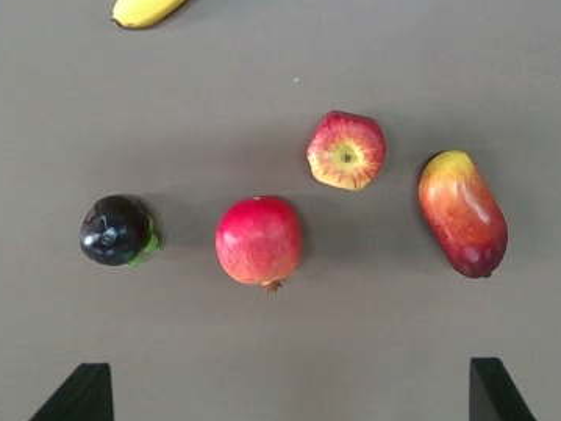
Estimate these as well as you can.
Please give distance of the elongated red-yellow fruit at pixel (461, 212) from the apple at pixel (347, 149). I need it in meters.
around 0.115 m
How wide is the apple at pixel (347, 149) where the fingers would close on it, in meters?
around 0.062 m
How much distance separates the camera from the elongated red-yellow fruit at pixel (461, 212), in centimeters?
around 52.3 cm
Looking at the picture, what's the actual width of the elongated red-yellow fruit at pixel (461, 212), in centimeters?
around 5.9 cm
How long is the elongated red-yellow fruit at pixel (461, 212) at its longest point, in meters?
around 0.111 m
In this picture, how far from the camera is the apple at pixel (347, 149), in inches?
around 19.8 in
